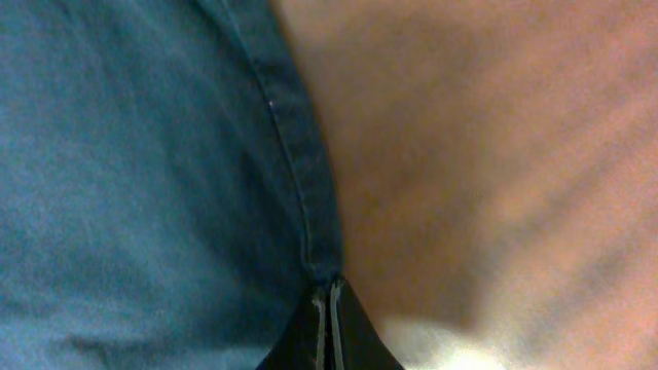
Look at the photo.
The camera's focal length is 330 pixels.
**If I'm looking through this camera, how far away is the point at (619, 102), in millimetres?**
~84 millimetres.

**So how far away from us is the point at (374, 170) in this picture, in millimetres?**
~94 millimetres.

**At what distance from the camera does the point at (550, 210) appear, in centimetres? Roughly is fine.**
~9 centimetres.

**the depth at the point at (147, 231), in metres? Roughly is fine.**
~0.11 metres.

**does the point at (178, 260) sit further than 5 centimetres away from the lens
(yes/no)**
Yes.

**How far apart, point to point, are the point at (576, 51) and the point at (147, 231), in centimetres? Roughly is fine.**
~13 centimetres.

